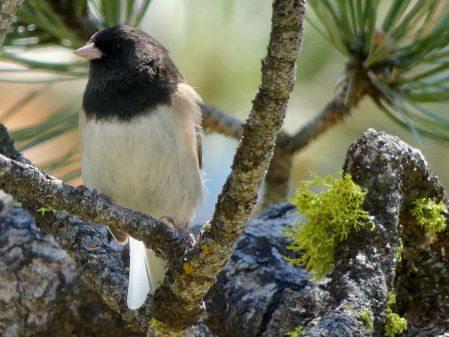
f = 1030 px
**Question:** Wider than 2cm? I mean the green lichen at (324,220). True or false?
**Answer:** True.

**Question:** the bird at (139,141) how wide
Use centimetres.
**Answer:** About 6.5cm.

